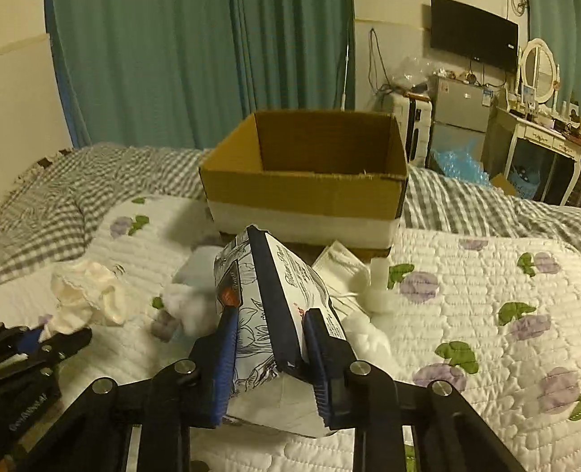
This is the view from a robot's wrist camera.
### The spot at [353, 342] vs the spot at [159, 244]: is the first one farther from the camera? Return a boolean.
False

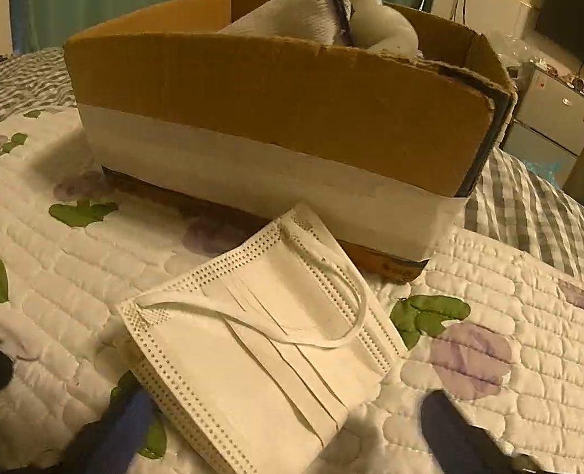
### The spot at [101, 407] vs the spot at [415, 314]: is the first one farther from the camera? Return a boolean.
False

